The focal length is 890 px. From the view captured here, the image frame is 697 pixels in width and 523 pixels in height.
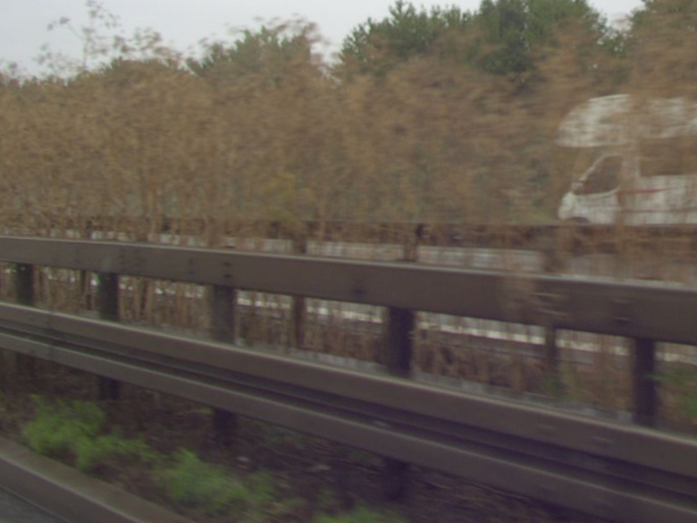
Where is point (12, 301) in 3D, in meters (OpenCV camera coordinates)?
(-3.80, 0.42, 10.96)

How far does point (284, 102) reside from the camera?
565 cm

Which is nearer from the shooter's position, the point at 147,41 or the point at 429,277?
the point at 429,277

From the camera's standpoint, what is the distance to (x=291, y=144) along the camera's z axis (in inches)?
243

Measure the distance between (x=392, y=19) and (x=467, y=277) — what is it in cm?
4022

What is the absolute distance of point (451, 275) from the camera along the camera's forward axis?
6116 mm

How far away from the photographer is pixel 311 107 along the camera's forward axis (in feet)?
20.6

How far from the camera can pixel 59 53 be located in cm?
867

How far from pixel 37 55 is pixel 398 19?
3742 cm

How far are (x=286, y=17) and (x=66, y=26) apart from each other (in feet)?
13.4

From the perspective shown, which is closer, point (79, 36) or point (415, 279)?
point (415, 279)

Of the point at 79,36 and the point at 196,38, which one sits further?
the point at 79,36

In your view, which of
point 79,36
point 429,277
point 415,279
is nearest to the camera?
point 429,277

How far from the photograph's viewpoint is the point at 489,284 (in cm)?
587

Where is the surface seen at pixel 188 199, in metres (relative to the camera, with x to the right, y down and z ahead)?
(-1.19, -0.47, 6.99)

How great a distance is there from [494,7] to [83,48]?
114ft

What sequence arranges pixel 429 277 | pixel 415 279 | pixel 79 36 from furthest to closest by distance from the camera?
pixel 79 36 → pixel 415 279 → pixel 429 277

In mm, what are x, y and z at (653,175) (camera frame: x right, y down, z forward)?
(1403, -380, 3943)

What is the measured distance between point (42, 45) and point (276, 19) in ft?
11.4

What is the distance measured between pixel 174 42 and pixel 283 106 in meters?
1.21

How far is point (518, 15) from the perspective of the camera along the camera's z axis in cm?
3873

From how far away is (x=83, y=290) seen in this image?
954cm

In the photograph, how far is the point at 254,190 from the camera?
21.1 ft
